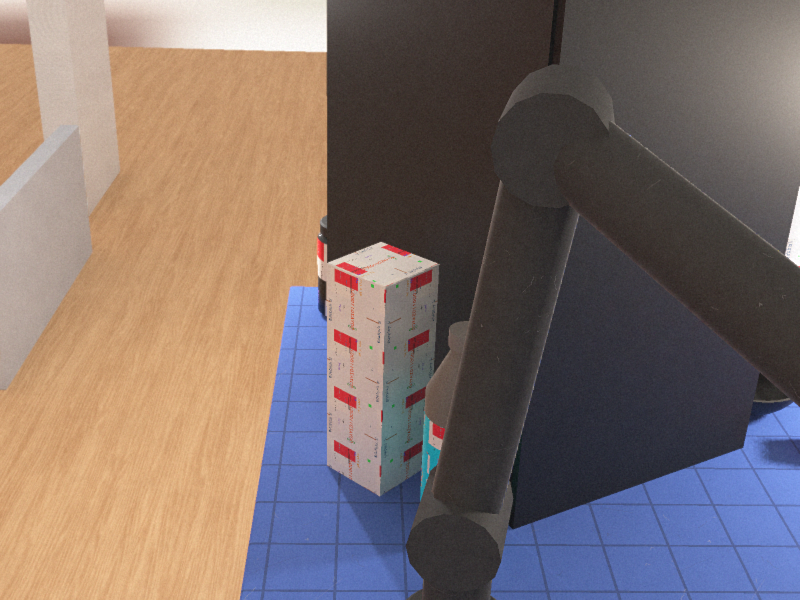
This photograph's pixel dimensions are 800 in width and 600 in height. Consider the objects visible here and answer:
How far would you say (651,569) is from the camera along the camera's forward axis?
31.64 inches

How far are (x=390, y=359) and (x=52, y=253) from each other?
75.54 inches

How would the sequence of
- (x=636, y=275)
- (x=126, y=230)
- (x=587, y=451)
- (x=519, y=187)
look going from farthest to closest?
(x=126, y=230), (x=587, y=451), (x=636, y=275), (x=519, y=187)

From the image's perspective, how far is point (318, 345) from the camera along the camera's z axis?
3.684 ft

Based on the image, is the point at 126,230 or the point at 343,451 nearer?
the point at 343,451

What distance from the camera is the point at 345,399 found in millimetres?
868

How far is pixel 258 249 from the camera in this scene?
2.968 meters

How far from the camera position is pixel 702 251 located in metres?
0.455

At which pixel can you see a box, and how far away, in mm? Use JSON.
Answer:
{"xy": [379, 363], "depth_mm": 822}

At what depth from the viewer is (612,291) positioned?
78.7cm

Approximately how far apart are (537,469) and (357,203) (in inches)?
12.56

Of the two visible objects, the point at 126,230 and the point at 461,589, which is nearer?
the point at 461,589

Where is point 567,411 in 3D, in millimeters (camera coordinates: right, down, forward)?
(137, 91, 817)

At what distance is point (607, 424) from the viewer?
84.9 centimetres

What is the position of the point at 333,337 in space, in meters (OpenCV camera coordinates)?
(-0.057, 0.032, 0.852)

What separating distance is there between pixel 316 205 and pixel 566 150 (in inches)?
111.79

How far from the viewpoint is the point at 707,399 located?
0.905 metres

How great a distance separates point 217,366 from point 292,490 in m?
1.495
